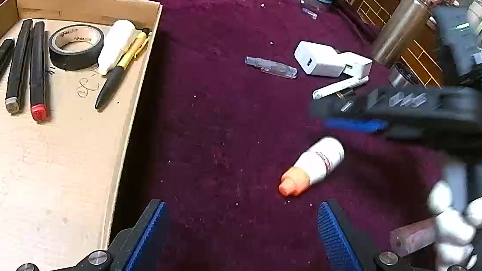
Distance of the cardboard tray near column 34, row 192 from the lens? 0.136m
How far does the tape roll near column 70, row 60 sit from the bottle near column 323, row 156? 0.236m
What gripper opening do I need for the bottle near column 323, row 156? 0.026m
